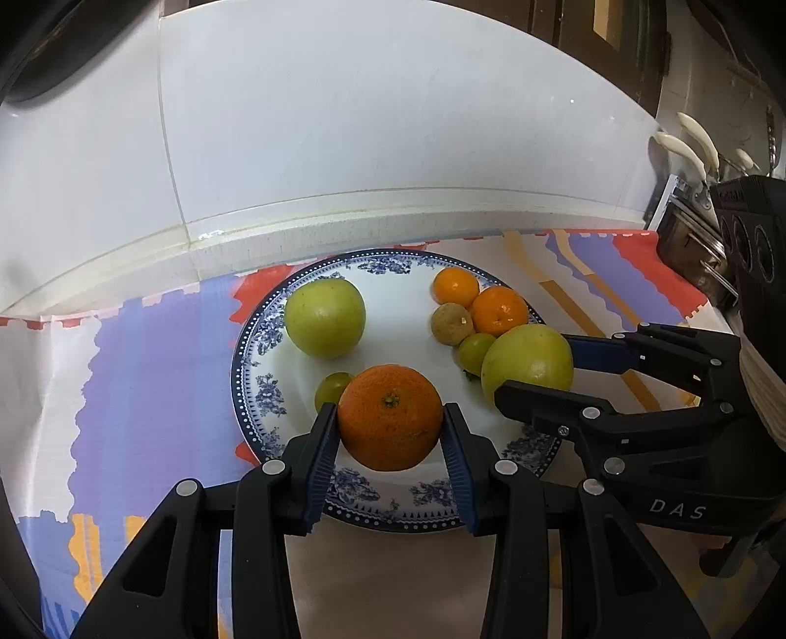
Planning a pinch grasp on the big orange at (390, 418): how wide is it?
About 1.5 inches.
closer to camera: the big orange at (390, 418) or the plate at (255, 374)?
I'd say the big orange.
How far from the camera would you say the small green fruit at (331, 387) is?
5.8 inches, roughly.
